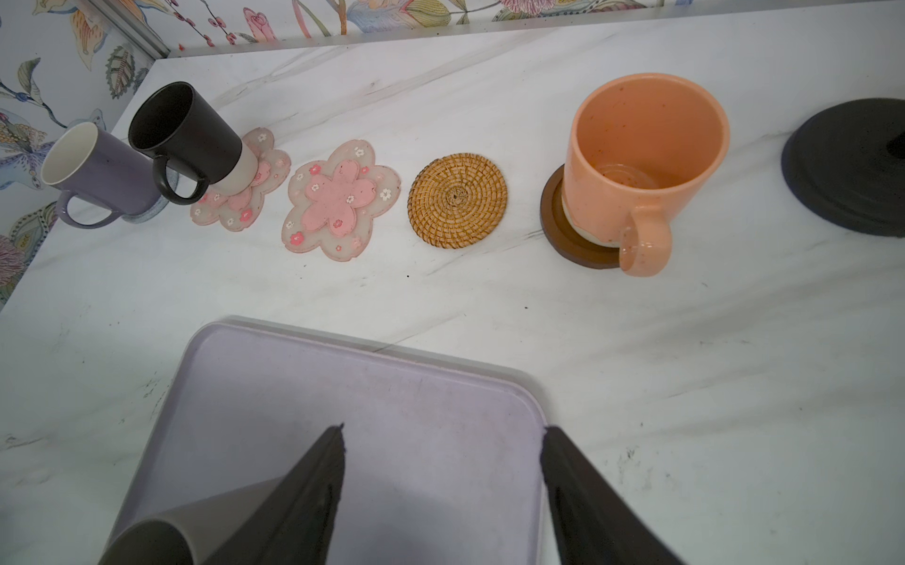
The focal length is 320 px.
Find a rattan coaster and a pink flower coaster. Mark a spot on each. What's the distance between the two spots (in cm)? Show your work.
Rattan coaster: pixel (460, 195), depth: about 33.6 cm
Pink flower coaster: pixel (344, 189), depth: about 38.1 cm
Offset in the image plane: about 13.8 cm
Depth offset = 38.1 - 33.6 = 4.5 cm
Total distance = sqrt(offset in the image plane^2 + depth offset^2) = sqrt(13.8^2 + 4.5^2) = 14.5 cm
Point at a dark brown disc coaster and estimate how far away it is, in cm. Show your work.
Position in the image: (592, 255)
Opposite edges: (545, 186), (599, 268)
Size in the image = sqrt((599 - 545)^2 + (268 - 186)^2) = 98 px
True size: about 8.9 cm
Depth = focal length * true size / size in the image = 320 * 8.9 / 98 = 29.1 cm
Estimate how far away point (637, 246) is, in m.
0.19
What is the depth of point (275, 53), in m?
0.52
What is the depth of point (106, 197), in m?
0.41
